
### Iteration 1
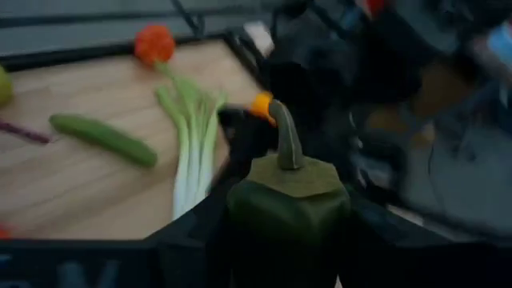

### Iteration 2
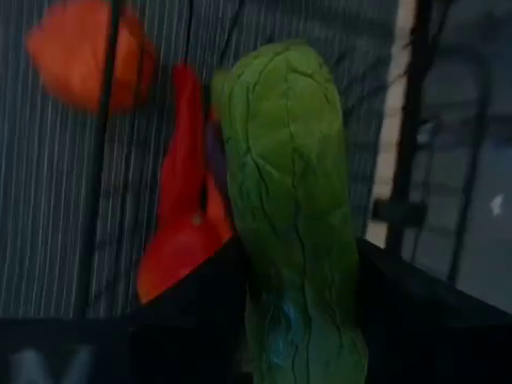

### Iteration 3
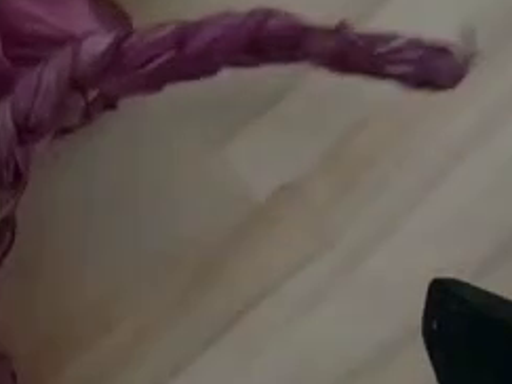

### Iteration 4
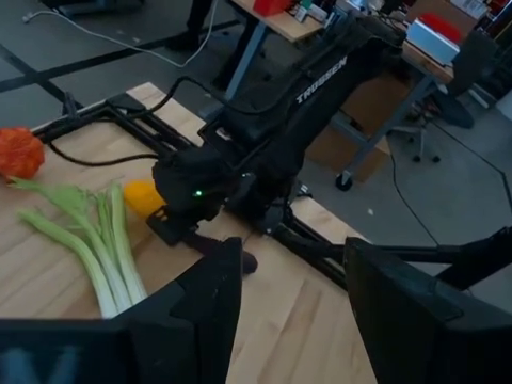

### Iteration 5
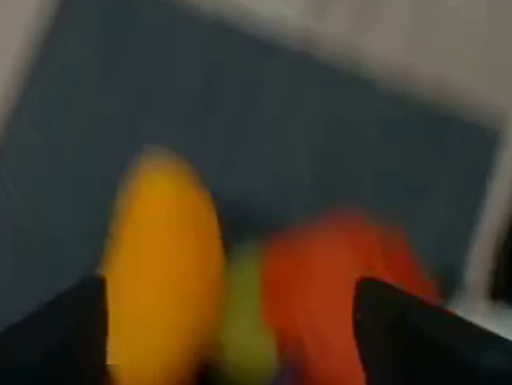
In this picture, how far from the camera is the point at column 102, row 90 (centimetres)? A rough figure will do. around 39 cm
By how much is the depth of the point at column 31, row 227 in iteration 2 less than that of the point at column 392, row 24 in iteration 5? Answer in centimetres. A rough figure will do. 16 cm
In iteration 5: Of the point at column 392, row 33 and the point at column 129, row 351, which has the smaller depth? the point at column 129, row 351
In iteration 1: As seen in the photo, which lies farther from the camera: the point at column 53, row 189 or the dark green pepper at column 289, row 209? the point at column 53, row 189
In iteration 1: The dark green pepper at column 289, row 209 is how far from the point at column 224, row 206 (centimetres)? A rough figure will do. around 2 cm
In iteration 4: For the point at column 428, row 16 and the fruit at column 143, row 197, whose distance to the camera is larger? the point at column 428, row 16
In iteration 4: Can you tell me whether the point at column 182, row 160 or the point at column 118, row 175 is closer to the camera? the point at column 182, row 160
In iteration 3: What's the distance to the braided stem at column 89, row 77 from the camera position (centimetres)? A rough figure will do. around 17 cm
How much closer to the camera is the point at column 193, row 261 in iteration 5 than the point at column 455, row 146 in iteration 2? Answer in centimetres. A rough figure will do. 13 cm
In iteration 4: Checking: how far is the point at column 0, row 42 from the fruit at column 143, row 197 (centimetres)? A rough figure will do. around 213 cm
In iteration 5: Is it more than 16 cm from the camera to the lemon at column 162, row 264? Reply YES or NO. YES
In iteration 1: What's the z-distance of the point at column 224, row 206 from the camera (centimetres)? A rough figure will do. around 8 cm
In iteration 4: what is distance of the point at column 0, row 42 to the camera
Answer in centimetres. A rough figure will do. around 204 cm
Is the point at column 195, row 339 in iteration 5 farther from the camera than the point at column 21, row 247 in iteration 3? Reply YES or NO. YES
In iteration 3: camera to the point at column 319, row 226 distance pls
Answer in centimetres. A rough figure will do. around 23 cm
